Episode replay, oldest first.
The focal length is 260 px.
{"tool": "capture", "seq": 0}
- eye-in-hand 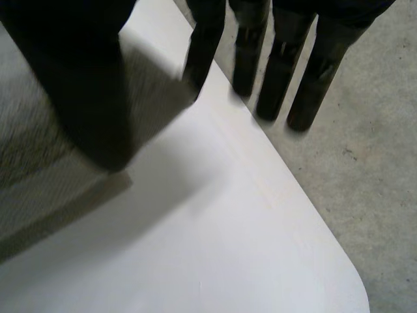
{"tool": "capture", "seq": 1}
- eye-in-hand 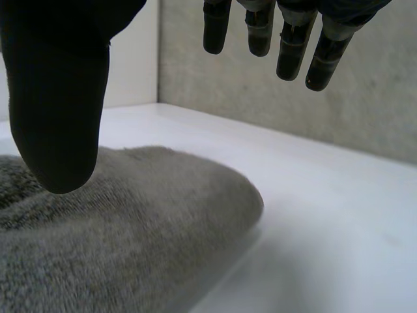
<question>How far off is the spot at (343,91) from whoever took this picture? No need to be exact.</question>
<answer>0.58 metres</answer>
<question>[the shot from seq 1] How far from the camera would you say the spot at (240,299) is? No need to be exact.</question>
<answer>0.19 metres</answer>
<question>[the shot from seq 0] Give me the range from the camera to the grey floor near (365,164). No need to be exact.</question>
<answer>0.45 metres</answer>
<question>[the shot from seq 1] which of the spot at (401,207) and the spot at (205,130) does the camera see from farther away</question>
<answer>The spot at (205,130)</answer>
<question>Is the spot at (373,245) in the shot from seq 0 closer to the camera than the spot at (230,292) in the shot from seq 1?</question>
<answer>No</answer>
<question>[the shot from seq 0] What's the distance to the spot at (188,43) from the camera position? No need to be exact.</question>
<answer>0.47 metres</answer>
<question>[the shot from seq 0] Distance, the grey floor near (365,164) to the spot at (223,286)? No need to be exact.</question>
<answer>0.34 metres</answer>
